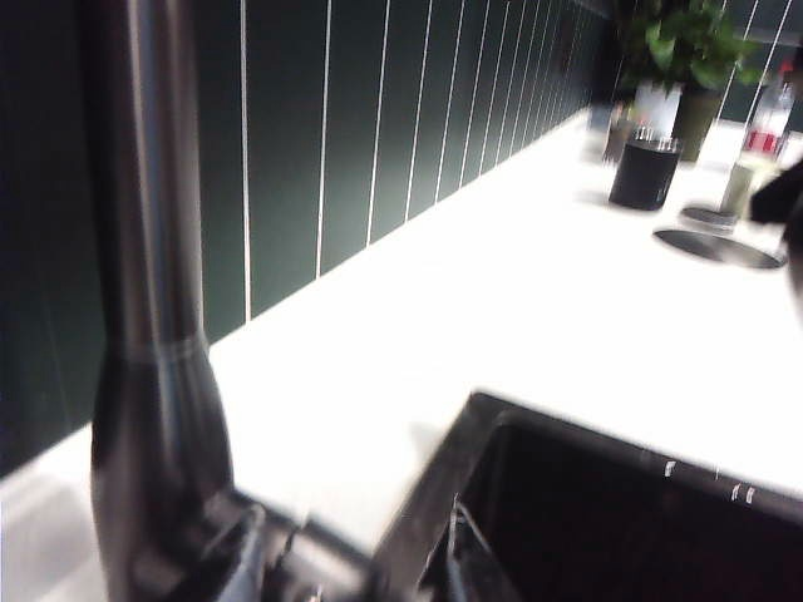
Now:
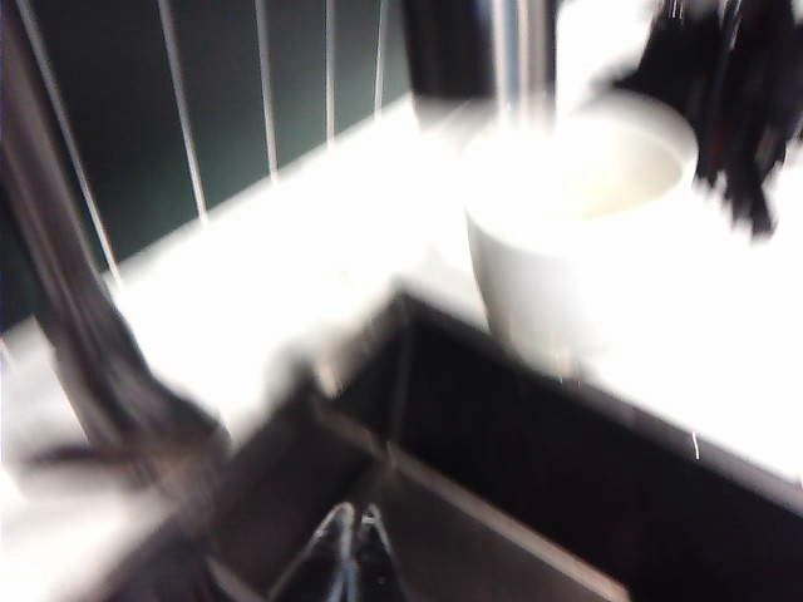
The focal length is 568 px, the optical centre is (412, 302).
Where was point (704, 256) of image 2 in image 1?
[768, 340]
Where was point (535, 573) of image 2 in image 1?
out of view
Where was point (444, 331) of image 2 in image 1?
[547, 435]
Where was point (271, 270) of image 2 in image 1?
[305, 382]
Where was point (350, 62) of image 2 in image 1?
[388, 142]
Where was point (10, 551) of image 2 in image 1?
out of view
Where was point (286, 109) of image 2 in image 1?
[333, 180]
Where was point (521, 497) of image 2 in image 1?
out of view
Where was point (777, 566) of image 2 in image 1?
out of view
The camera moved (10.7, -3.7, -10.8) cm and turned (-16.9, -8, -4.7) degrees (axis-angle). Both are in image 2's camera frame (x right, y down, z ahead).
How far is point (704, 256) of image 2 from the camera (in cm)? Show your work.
In image 1: (768, 340)
Lens distortion: small
Without the rotation = (768, 340) rotated by (16.9, 8, 4.7) degrees = (900, 202)
Parallax in x = 900 − 704 = 196 px
Pixels from centre = 900 − 412 = 488 px
Depth = (focal length × move right − pixels from centre × move ahead) / parallax = (568 × 10.7 − 488 × (-10.8)) / 196 = (6077.6 − (-5270.4)) / 196 = 11348 / 196 = 57.9 cm
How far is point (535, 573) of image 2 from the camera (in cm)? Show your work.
In image 1: out of view, so can't triangulate
Depth by eye ≈ 53.0 cm
